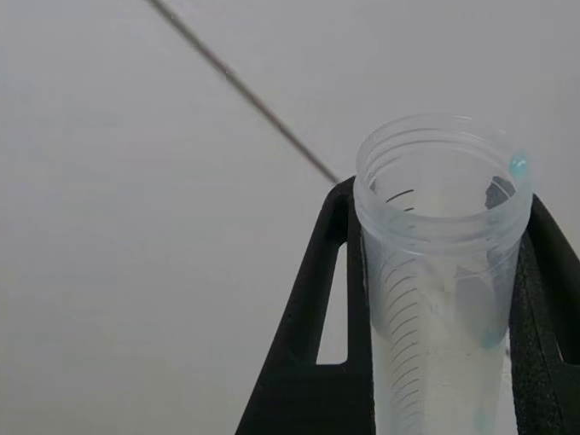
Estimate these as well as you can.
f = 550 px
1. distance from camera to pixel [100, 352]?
around 413 mm
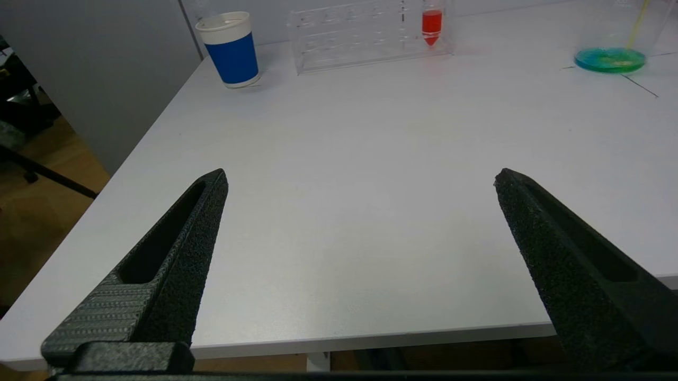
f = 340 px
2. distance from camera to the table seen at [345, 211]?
around 297 mm
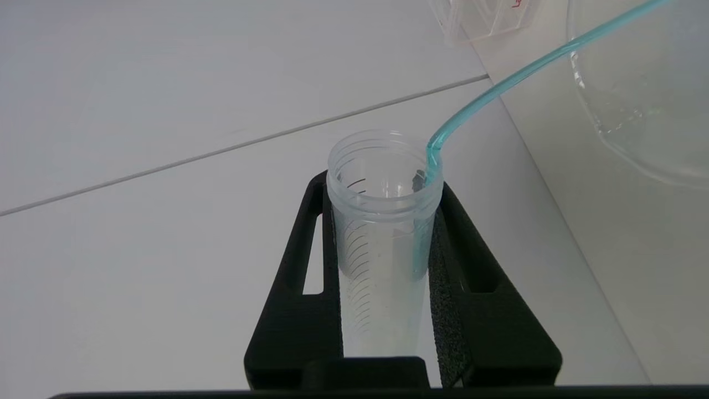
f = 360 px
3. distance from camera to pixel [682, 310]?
around 258 mm
